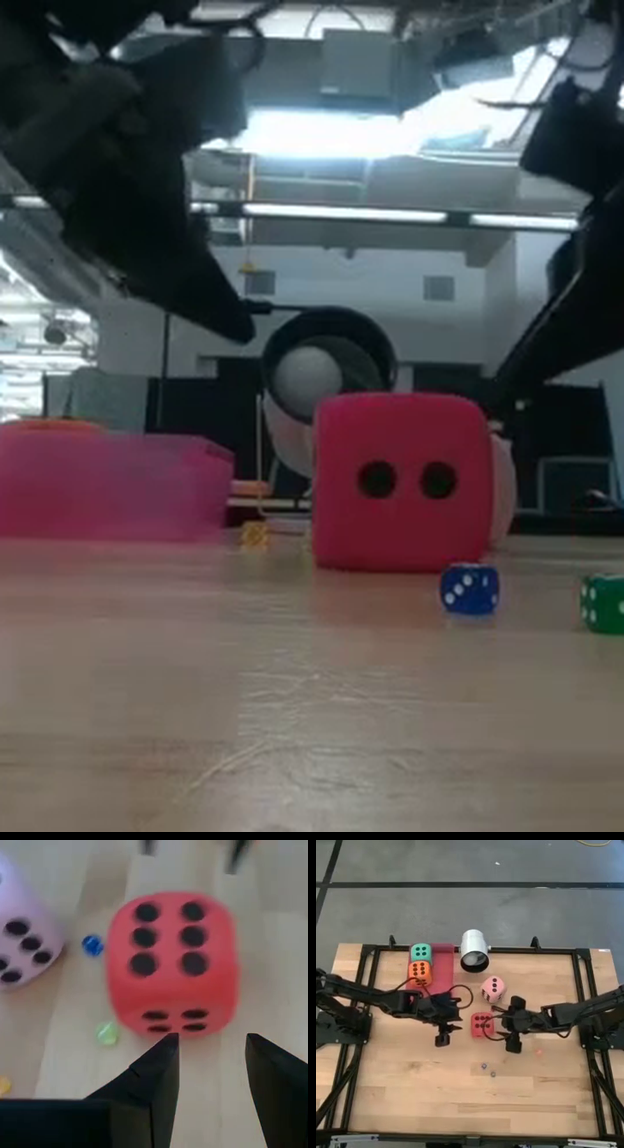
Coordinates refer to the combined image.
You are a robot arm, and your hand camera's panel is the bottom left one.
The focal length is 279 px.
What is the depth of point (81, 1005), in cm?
23.6
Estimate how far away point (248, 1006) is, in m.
0.233
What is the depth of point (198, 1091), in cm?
20.5
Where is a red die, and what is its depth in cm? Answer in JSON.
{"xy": [171, 967], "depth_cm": 15.7}
